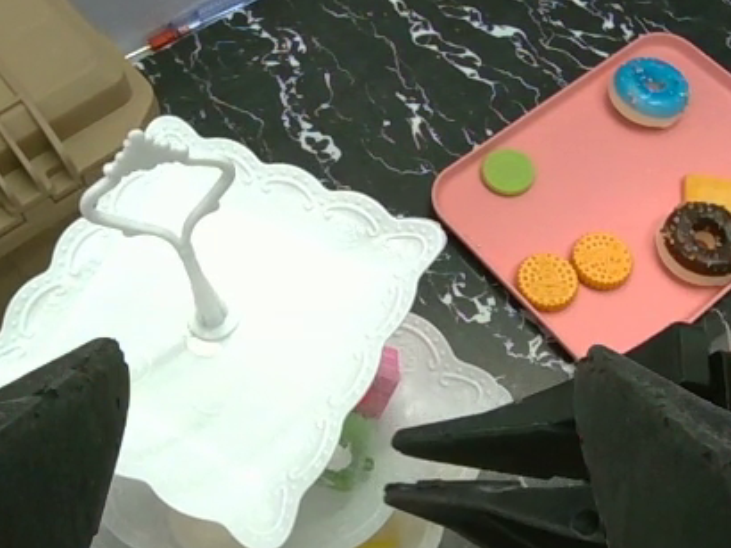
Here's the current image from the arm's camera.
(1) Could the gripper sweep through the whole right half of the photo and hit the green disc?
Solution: yes
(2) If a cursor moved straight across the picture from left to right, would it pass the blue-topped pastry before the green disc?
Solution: no
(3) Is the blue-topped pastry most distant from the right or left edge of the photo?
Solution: left
